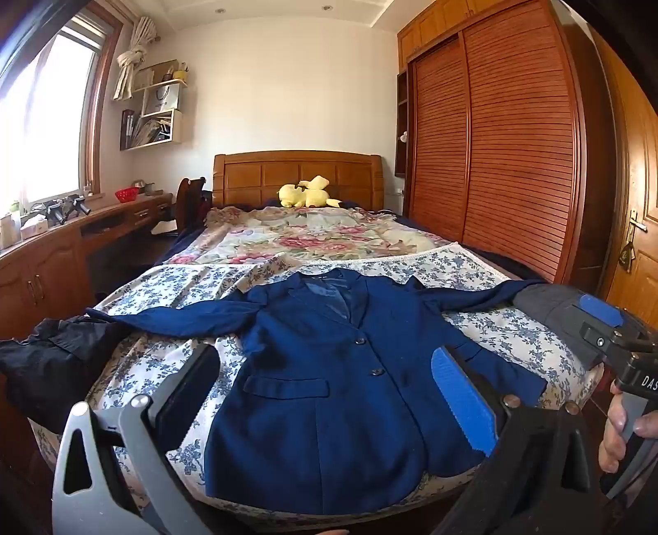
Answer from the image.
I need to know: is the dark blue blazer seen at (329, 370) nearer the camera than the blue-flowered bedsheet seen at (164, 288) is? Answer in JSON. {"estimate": true}
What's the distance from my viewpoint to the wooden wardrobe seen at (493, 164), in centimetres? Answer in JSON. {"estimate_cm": 95.1}
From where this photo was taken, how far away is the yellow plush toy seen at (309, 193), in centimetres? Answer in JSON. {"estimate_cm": 188.4}
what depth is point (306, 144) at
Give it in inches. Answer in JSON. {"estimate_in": 78.5}
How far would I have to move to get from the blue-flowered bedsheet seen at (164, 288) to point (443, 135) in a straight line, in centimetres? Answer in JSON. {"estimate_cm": 172.0}
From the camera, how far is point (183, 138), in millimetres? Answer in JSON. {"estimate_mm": 1741}
